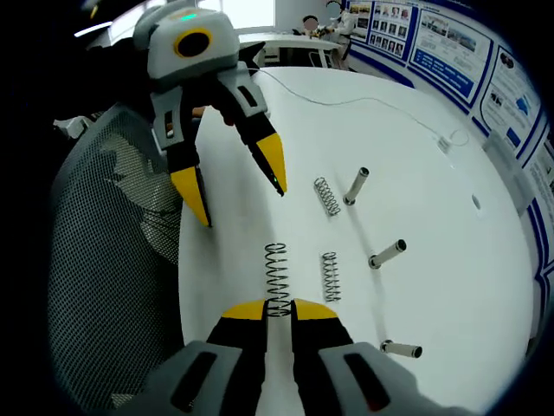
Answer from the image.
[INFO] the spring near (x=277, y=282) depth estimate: 18.1cm
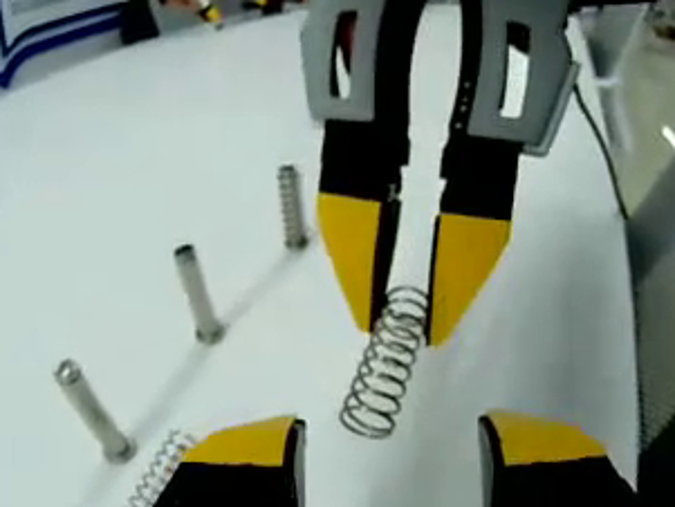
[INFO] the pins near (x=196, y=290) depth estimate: 23.7cm
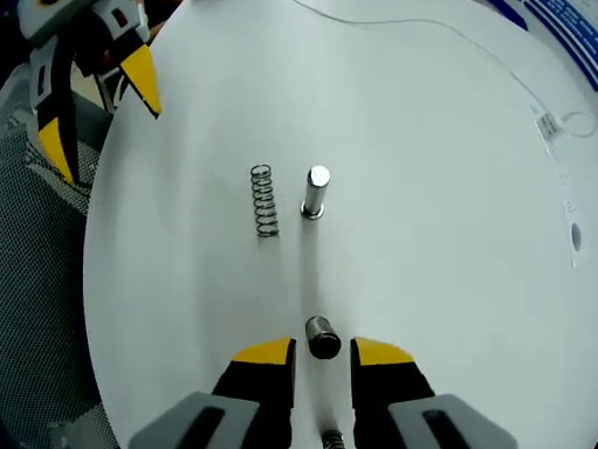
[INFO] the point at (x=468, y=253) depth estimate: 17.4cm
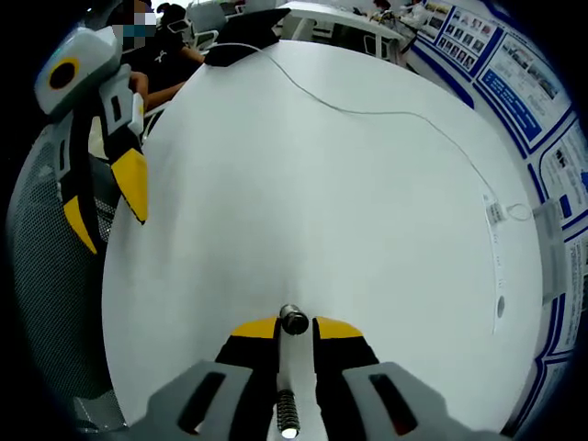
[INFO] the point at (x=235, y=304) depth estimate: 15.2cm
